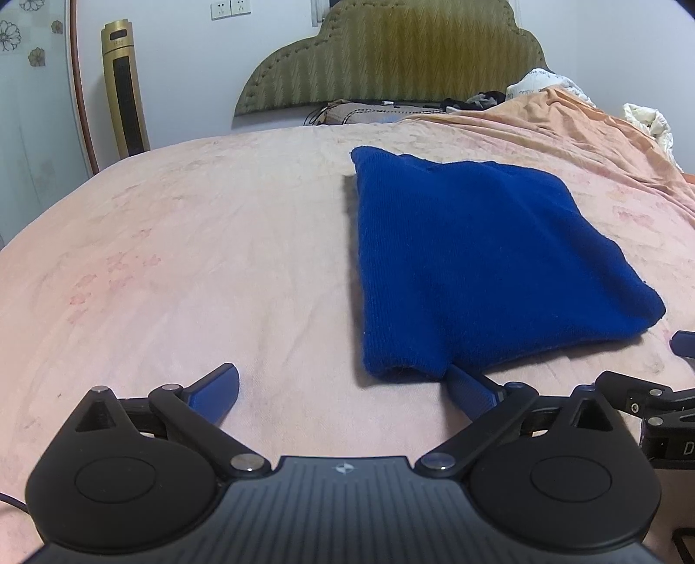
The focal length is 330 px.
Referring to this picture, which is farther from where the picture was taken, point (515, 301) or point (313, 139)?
point (313, 139)

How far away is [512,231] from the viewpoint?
0.643ft

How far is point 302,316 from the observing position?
174 millimetres

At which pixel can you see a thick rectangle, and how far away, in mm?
(477, 260), 173 mm

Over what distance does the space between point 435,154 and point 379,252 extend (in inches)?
13.34

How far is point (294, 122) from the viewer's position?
1.34m

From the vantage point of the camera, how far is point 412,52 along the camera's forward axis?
1231 mm

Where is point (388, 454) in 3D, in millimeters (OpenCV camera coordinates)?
(16, 64, 110)

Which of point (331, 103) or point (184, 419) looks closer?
point (184, 419)

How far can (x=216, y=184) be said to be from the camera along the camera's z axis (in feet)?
1.20

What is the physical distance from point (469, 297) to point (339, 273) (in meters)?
0.09

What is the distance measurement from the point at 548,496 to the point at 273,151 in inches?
21.01

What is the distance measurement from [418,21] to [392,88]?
39.3 cm

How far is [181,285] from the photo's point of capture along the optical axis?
0.653 ft

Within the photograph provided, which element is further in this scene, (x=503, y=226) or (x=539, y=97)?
(x=539, y=97)

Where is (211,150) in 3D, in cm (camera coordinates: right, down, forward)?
(-25.0, -25.7, 53.4)

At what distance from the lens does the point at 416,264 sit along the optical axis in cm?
16.9

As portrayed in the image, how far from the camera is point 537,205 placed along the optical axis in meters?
0.22
